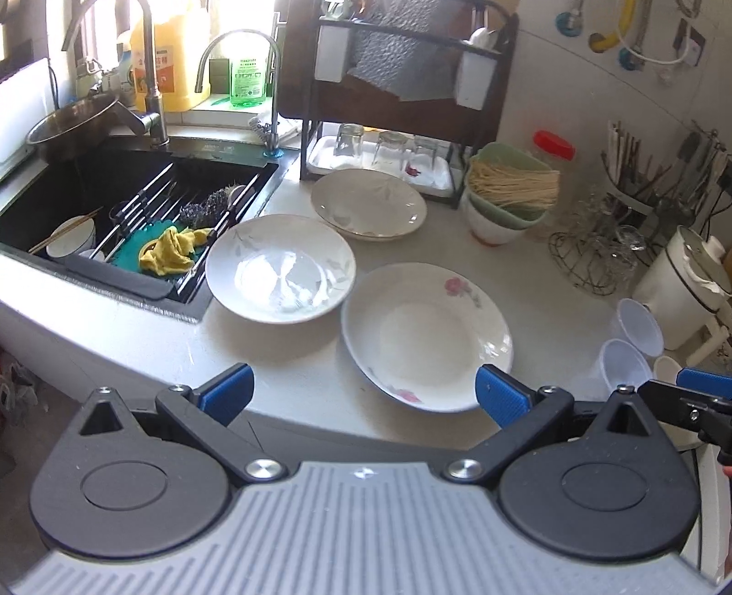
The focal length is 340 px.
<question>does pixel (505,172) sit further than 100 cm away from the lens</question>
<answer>No.</answer>
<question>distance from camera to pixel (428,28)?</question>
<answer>Around 38.3 cm.</answer>
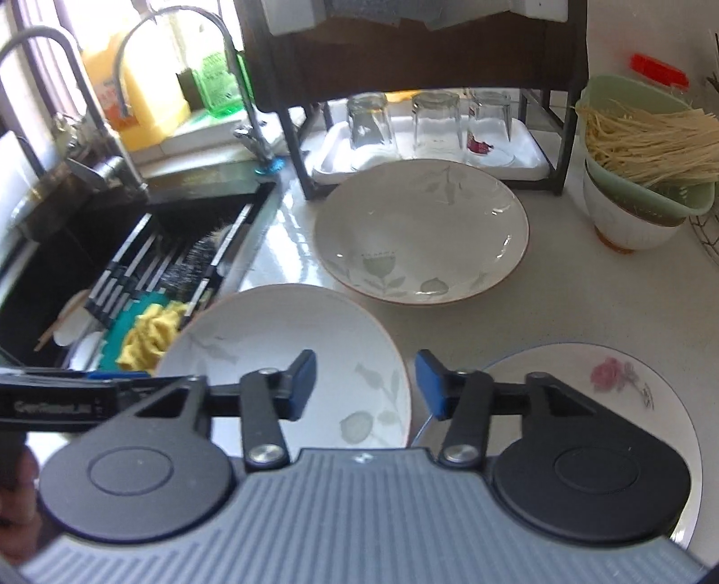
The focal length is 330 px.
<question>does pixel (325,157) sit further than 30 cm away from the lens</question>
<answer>Yes.</answer>
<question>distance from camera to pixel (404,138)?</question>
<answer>Around 38.0 cm.</answer>
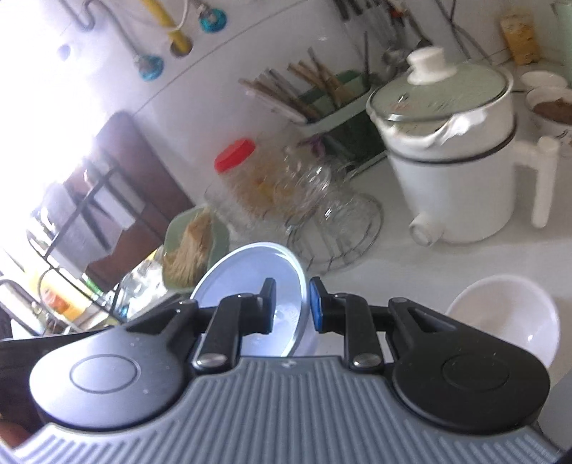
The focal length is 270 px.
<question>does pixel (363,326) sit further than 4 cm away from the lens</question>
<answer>Yes.</answer>
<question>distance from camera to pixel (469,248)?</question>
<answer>Around 27.3 cm.</answer>
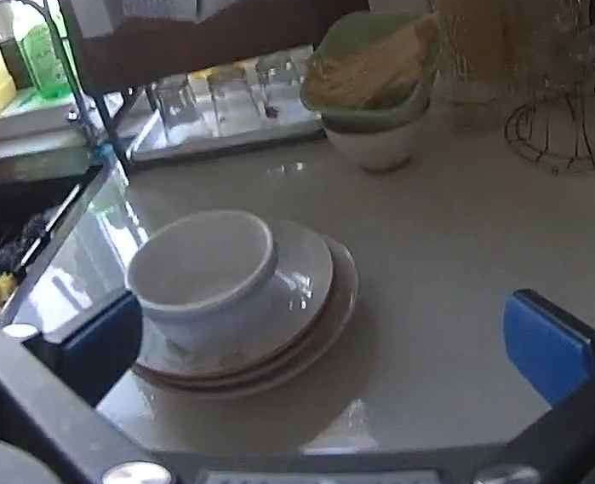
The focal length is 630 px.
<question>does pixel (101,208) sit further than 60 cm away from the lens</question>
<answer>Yes.</answer>
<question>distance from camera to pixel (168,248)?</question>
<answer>Around 51.7 cm.</answer>
